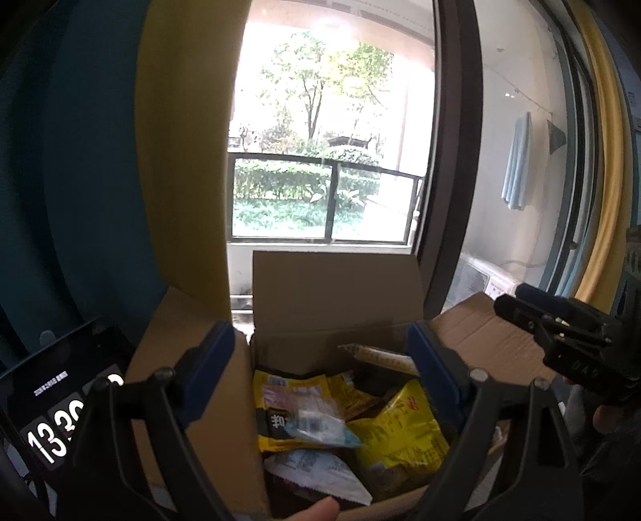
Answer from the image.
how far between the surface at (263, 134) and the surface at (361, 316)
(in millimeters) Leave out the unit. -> 1568
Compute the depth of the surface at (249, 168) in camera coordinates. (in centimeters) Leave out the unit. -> 156.2
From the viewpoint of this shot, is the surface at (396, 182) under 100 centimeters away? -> No
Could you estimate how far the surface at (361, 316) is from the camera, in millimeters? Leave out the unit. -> 342
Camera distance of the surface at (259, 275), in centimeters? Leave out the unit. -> 32.2
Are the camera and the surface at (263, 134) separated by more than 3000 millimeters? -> No
